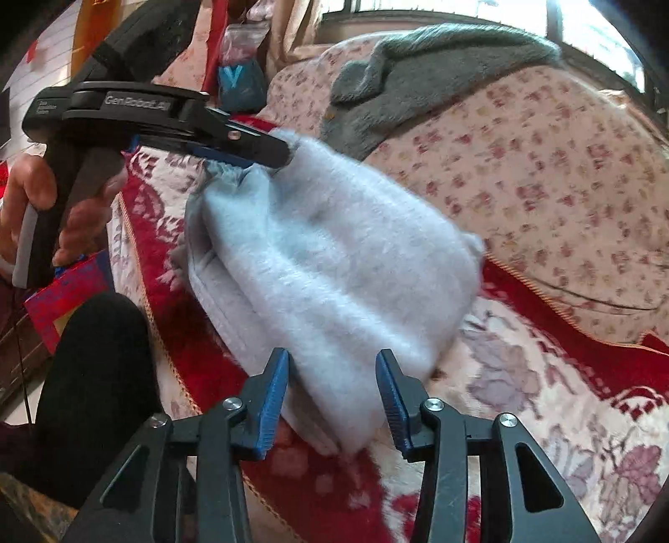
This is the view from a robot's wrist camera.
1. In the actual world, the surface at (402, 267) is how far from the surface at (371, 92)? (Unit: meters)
About 0.562 m.
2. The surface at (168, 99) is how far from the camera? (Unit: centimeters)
About 7.4 cm.
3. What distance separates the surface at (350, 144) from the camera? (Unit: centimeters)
About 52.7 cm.
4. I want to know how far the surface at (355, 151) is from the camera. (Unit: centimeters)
About 53.4 cm.
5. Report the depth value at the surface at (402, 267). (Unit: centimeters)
About 16.4 cm.
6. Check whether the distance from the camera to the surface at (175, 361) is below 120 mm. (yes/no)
No.
